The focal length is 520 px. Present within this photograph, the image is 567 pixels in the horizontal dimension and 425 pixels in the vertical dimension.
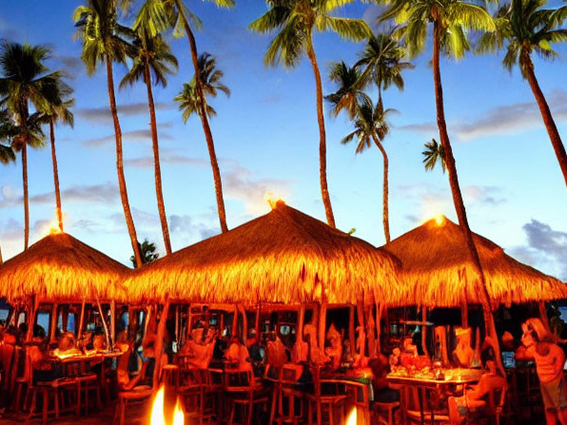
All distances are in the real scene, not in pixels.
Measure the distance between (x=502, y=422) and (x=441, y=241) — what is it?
3.42 meters

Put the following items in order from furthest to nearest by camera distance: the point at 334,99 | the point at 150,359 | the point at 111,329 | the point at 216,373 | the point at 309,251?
1. the point at 334,99
2. the point at 111,329
3. the point at 150,359
4. the point at 216,373
5. the point at 309,251

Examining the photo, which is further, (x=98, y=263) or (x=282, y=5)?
(x=282, y=5)

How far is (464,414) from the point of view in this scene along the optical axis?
6661mm

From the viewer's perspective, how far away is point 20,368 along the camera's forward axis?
10553 mm

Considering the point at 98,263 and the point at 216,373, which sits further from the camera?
the point at 98,263

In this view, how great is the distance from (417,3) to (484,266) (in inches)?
245

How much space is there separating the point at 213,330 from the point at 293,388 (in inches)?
76.5

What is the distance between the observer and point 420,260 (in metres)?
10.3

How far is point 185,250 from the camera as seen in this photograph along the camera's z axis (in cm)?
829

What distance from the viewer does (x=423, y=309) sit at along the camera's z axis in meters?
12.0

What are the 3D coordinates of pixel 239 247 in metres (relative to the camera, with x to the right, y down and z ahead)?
(-0.63, 0.50, 7.59)

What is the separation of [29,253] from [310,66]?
29.8ft

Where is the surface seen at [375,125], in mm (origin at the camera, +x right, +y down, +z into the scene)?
(4537, -4329, 25489)

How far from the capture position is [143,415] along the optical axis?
7.82 meters

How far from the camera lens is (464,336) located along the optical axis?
850 centimetres

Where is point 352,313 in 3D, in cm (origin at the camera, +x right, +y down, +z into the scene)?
(183, 265, 1390)

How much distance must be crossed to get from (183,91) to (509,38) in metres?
18.8

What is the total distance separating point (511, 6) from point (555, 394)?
333 inches

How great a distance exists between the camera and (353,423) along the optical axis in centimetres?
193

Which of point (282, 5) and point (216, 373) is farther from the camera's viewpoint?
point (282, 5)

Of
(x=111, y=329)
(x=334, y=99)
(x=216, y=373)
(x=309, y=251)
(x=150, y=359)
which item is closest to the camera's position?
(x=309, y=251)

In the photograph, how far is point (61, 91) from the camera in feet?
75.8
